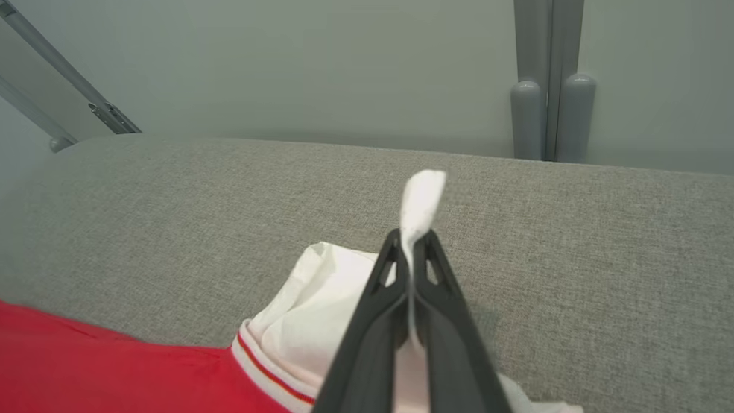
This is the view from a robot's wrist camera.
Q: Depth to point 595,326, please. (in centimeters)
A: 14.3 centimeters
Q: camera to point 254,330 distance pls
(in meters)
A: 0.169 meters
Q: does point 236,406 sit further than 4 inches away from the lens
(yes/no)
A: Yes
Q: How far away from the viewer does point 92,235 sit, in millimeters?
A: 297 millimeters
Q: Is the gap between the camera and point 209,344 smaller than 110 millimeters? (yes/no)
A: No
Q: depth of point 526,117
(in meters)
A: 0.436 meters
